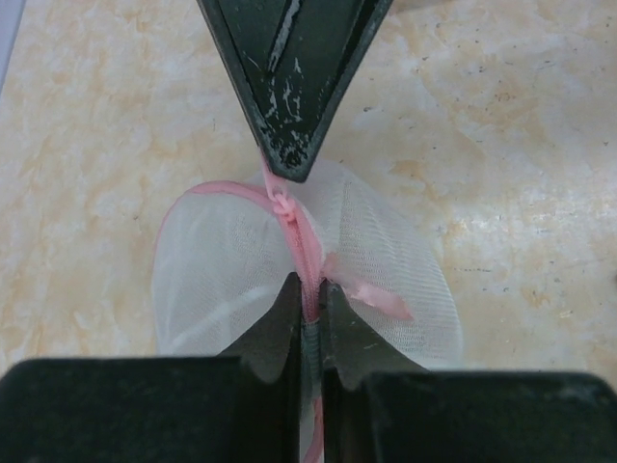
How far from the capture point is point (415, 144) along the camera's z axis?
288 mm

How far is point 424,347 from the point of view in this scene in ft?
0.769

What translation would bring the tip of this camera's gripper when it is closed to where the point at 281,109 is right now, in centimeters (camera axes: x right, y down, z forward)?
(-1.0, -5.7, -2.1)

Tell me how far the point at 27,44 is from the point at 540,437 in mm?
592

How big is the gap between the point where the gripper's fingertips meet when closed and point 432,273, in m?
0.125

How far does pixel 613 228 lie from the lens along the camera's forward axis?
23.6 cm

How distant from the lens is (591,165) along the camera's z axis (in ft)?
0.816

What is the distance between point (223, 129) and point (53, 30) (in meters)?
0.277

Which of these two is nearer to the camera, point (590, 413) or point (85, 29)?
point (590, 413)

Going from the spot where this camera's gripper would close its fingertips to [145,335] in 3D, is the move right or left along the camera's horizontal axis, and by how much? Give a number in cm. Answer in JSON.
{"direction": "left", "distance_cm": 12.4}

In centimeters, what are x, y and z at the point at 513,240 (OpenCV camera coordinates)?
(12.5, 0.6, 25.1)

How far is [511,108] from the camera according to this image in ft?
0.899

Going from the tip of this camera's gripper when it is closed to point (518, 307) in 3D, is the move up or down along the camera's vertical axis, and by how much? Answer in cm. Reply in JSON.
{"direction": "down", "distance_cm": 2.5}

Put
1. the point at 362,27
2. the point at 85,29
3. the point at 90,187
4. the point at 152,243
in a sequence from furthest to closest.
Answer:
1. the point at 85,29
2. the point at 90,187
3. the point at 152,243
4. the point at 362,27

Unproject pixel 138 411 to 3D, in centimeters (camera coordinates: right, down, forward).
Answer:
(-1.3, 1.3, 3.1)

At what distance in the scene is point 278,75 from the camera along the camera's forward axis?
124 mm

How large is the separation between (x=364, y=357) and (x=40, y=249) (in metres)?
0.384

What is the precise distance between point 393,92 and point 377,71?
0.023 metres

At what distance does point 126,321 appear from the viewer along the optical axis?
32.0cm

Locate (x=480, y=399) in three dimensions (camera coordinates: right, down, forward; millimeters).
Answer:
(13, 13, 31)

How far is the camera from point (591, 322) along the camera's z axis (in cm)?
22.6

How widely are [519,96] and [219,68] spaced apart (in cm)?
24.3

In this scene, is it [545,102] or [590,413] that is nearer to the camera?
[590,413]

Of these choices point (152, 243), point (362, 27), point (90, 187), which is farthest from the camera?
point (90, 187)

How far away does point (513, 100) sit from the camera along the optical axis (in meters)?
0.275

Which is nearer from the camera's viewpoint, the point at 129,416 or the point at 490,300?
the point at 129,416

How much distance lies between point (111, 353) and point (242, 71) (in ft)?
0.896
